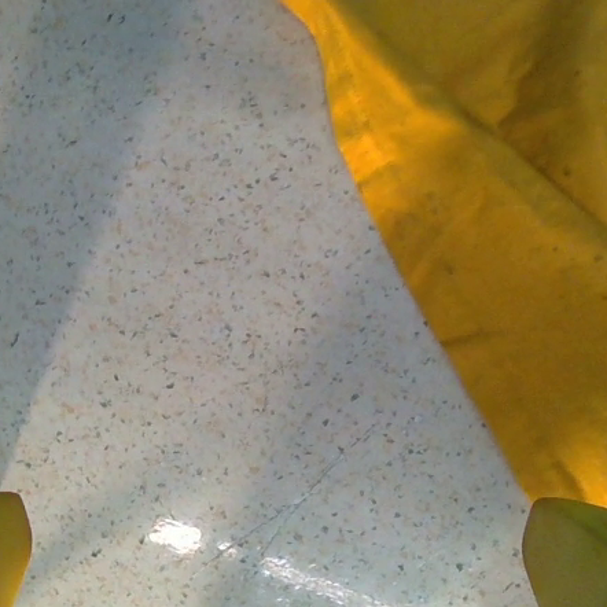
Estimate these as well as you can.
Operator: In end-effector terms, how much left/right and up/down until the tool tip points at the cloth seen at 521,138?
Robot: Before approaching the cloth seen at 521,138, the arm must first move 11.2 centimeters to the right and 4.0 centimeters up.
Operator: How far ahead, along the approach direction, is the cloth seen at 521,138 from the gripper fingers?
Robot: Moving straight along its axis, the tool tip reaches the level of the cloth seen at 521,138 after 19.0 centimeters.
